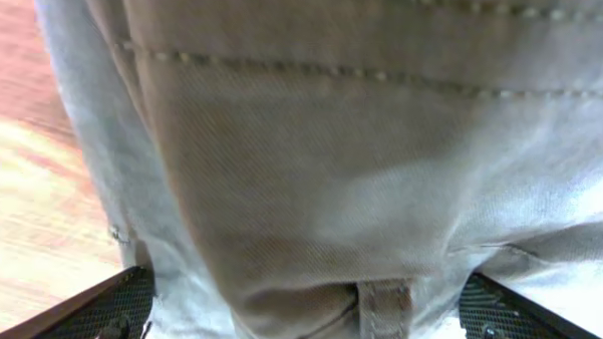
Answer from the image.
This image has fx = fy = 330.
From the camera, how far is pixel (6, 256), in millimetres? 119 millimetres
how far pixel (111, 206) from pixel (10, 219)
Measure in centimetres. 4.2 centimetres
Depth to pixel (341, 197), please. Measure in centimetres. 8.3 centimetres
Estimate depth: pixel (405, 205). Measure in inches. 3.3 inches
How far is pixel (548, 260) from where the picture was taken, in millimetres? 92 millimetres
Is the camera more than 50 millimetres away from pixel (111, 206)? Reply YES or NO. YES
